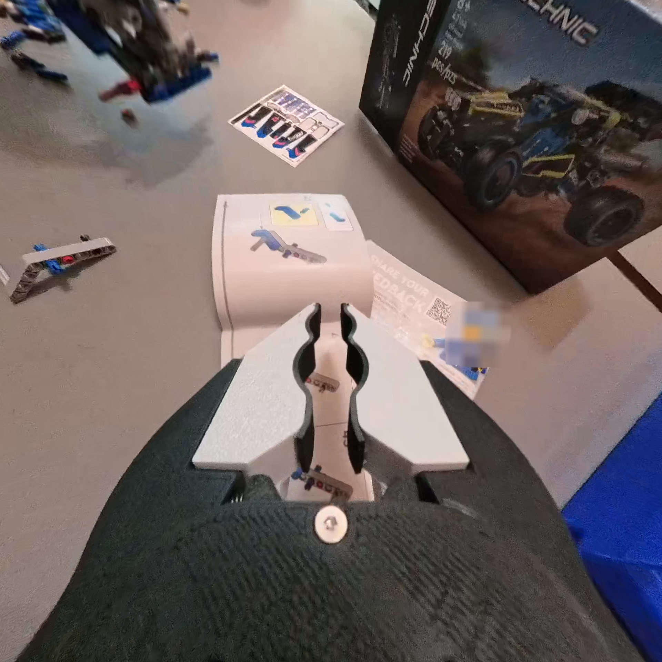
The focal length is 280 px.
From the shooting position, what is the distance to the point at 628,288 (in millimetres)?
264

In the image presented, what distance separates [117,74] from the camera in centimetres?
25.5

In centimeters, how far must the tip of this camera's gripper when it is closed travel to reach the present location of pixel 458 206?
17.9

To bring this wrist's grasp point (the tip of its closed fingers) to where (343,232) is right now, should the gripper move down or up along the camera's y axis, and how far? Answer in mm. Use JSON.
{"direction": "up", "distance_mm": 57}

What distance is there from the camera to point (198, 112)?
256 millimetres

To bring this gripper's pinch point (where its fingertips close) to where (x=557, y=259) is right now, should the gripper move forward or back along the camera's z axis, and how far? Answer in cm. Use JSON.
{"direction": "forward", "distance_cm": 5.6}

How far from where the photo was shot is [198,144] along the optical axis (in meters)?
0.243

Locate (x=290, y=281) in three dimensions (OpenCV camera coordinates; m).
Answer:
(-0.027, -0.033, 0.187)

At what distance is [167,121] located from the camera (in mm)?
246

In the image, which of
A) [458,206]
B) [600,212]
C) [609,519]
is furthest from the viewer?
[458,206]

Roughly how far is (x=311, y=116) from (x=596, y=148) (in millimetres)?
236

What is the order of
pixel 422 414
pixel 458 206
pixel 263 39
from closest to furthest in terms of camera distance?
pixel 422 414
pixel 458 206
pixel 263 39

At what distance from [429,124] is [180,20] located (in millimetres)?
299

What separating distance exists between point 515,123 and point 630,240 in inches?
4.08

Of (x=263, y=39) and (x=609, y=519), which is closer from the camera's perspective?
(x=609, y=519)

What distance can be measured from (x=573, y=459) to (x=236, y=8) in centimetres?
55.7

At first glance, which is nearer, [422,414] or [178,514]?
[178,514]

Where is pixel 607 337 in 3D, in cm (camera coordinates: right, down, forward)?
(23.7, 0.5, 23.9)

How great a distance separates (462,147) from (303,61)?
0.223 m

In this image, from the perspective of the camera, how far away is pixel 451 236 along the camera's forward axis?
0.827ft

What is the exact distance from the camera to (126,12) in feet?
0.537

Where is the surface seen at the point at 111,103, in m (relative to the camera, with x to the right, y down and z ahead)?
(-0.192, -0.198, 0.243)

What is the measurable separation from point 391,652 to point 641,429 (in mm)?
268

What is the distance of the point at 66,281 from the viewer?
18.4 cm

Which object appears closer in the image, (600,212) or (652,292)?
(600,212)

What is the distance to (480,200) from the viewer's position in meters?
0.230

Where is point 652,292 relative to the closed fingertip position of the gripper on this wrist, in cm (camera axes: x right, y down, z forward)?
(30.8, -2.3, 11.4)
